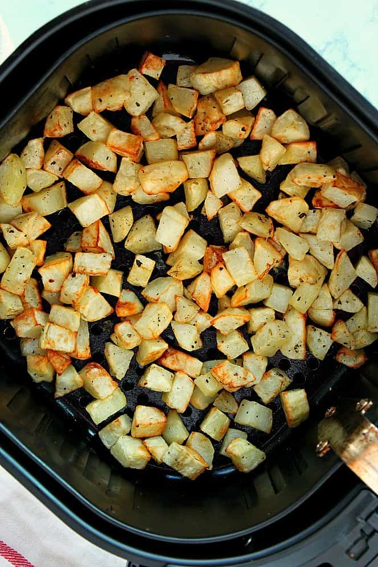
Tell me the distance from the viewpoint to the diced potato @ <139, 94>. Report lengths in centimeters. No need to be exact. Approx. 49 cm.
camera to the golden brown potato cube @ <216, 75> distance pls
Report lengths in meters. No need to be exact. Approx. 0.48 m.
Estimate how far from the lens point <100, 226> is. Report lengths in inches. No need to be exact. Approx. 20 in.
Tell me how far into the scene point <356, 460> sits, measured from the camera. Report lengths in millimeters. Approx. 434 mm.
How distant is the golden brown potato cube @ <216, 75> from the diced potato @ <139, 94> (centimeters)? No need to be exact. Approx. 4 cm.
